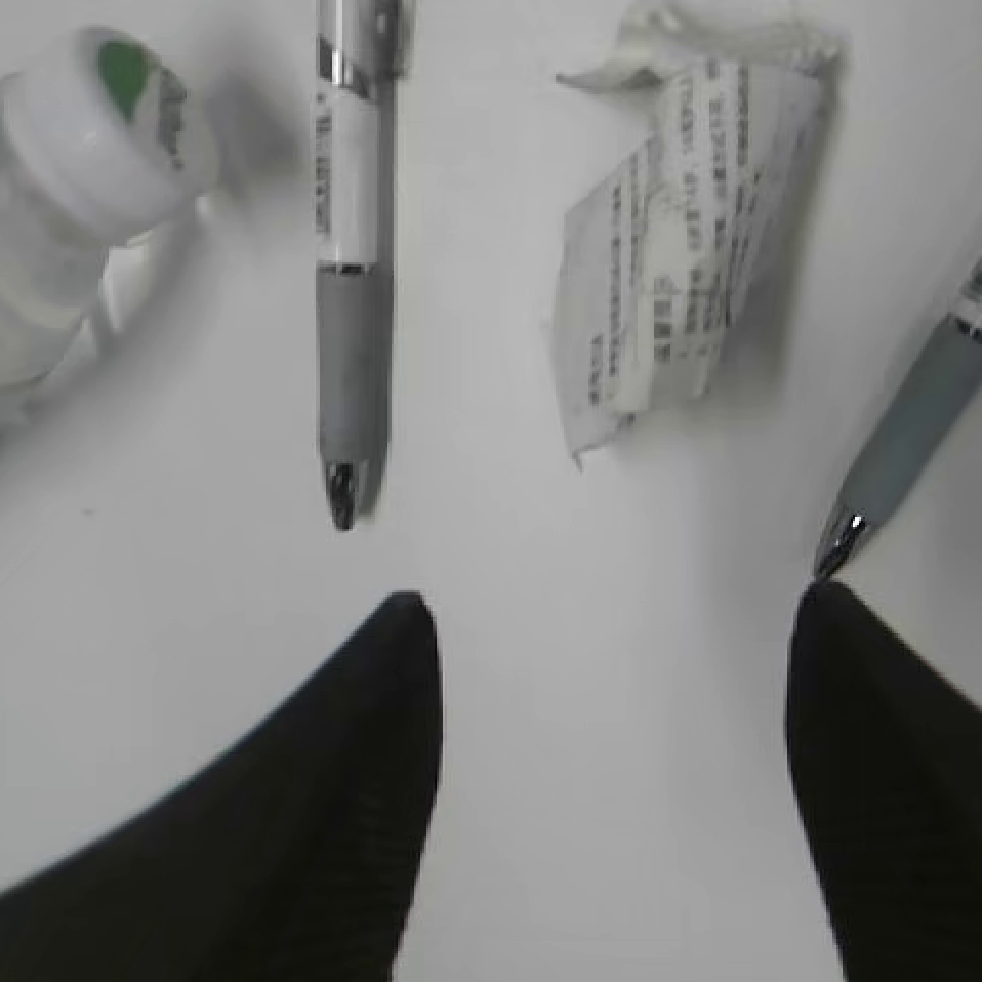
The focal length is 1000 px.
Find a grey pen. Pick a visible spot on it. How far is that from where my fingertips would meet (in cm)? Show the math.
Where the fingertips would meet: at (615, 665), depth ≈ 12.1 cm
Grey pen: at (363, 39), depth ≈ 18.2 cm
Forward = object depth − fingertip depth = 18.2 − 12.1 = 6.1 cm
Right of the fingertips ≈ -4.6 cm
Down from the fingertips ≈ -10.0 cm
Total distance = √(forward² + right² + down²) = √(6.1² + (-4.6)² + (-10.0)²) = 12.6 cm
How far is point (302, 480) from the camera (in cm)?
21.4
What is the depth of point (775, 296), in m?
0.188
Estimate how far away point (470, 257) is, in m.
0.196
